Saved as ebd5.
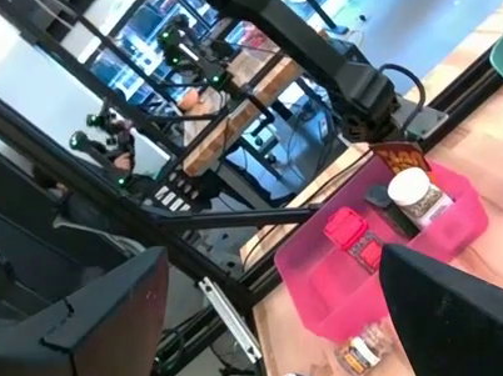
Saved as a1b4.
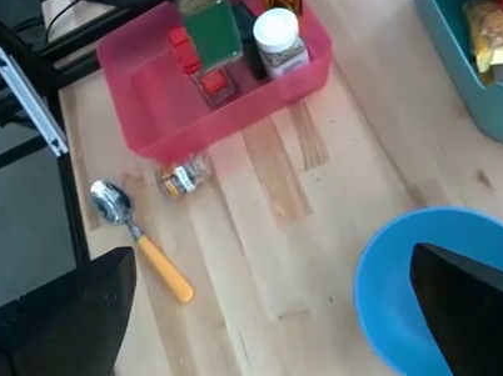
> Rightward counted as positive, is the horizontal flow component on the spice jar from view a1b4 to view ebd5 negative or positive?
positive
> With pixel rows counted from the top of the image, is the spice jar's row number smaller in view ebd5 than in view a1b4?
no
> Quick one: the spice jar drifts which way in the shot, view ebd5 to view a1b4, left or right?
left
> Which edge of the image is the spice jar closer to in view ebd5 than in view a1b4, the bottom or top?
bottom
